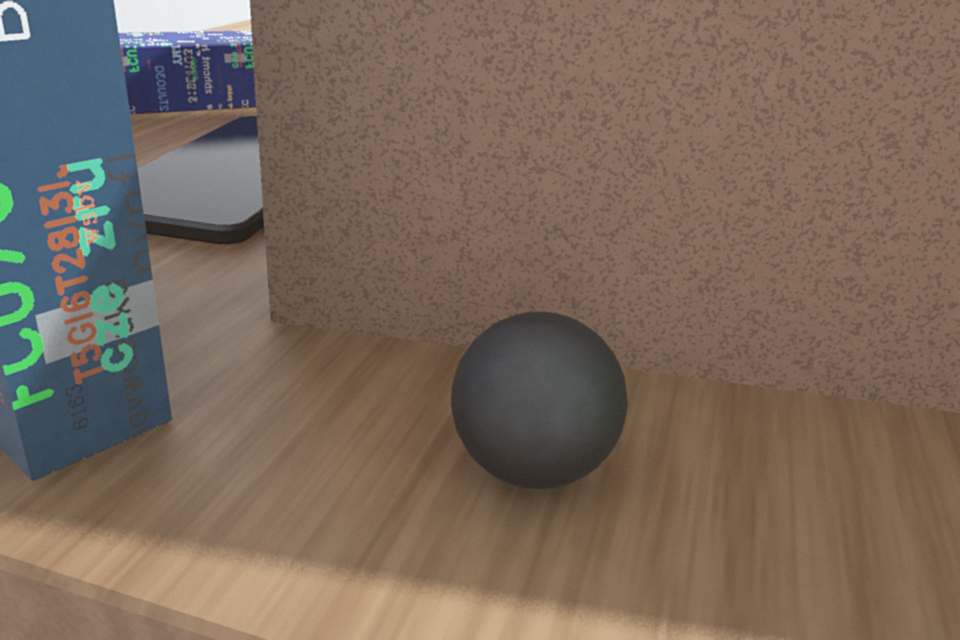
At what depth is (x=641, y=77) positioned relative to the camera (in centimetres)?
21.8

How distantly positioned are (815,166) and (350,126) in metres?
0.129

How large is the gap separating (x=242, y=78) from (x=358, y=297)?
29.4cm

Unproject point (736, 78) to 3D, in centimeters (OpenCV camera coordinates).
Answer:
(6.7, -6.3, 21.4)

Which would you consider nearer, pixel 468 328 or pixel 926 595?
pixel 926 595

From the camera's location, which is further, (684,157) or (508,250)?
(508,250)

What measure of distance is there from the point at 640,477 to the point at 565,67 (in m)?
0.110

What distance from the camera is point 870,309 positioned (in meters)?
0.237

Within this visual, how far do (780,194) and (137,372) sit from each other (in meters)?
0.176

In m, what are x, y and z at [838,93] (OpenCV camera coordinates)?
(0.092, -0.058, 0.212)

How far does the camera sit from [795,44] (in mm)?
208

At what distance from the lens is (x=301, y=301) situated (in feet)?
0.871

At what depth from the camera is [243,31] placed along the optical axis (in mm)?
526

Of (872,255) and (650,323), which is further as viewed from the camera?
(650,323)

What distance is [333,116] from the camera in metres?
0.236

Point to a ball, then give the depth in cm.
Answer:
(539, 400), 17.9 cm

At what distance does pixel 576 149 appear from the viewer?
22.9 cm

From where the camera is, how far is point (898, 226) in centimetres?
22.5
